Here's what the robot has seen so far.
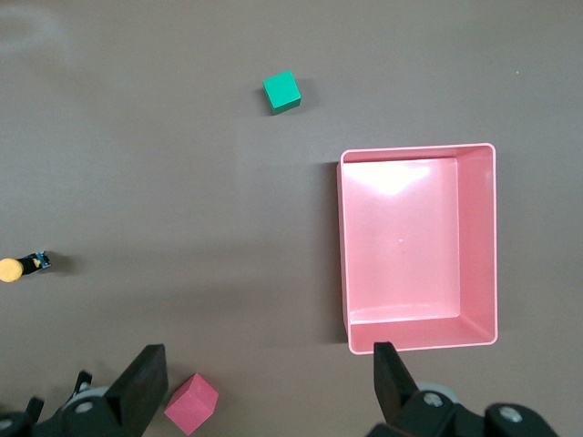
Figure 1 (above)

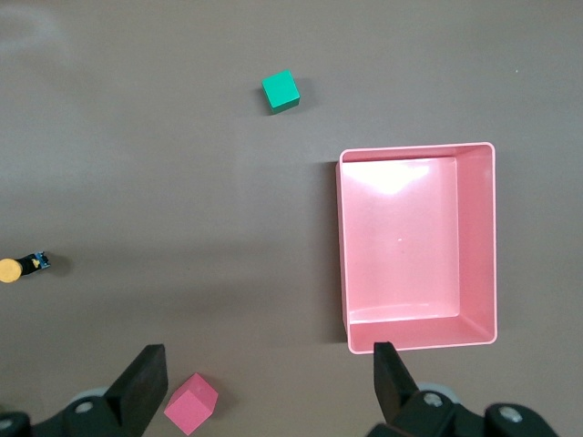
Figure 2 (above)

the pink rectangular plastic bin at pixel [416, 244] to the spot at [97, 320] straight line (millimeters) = 599
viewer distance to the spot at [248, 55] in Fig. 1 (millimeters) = 609
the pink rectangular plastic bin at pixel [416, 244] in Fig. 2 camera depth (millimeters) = 644
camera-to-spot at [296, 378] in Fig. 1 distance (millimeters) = 658
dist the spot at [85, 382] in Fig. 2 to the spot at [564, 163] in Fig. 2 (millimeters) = 968
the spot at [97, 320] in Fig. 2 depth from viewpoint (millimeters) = 636
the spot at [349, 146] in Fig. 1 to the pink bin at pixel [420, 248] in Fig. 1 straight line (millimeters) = 226
